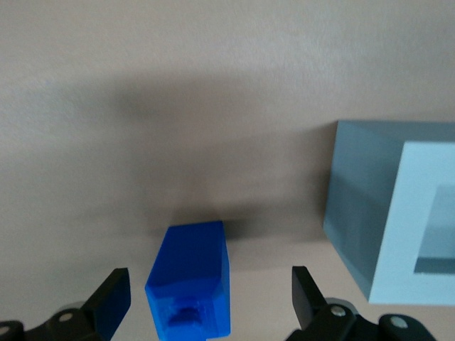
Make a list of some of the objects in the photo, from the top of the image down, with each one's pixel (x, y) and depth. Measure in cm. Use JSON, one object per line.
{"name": "blue plastic block", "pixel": [389, 216], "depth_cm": 13.2}
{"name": "blue plastic block", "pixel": [187, 288], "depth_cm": 15.6}

